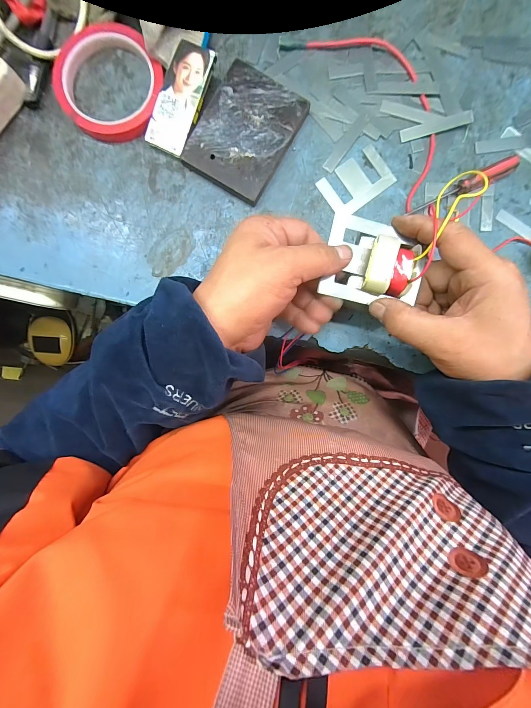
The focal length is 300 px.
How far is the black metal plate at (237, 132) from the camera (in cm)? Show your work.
Edges: (276, 81), (214, 184)
True span: about 11.2 cm
Span in the image = sqrt((276 - 214)^2 + (184 - 81)^2) = 120 px
Distance = focal length * true span / span in the image = 300 * 11.2 / 120 = 28.0 cm
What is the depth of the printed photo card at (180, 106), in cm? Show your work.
Edges: (199, 46), (162, 150)
True span: about 10.0 cm
Span in the image = sqrt((199 - 162)^2 + (150 - 46)^2) = 110 px
Distance = focal length * true span / span in the image = 300 * 10.0 / 110 = 27.3 cm
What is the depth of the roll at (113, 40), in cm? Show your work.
Edges: (109, 22), (109, 143)
True span: about 11.2 cm
Span in the image = 143 - 22 = 121 px
Distance = focal length * true span / span in the image = 300 * 11.2 / 121 = 27.8 cm
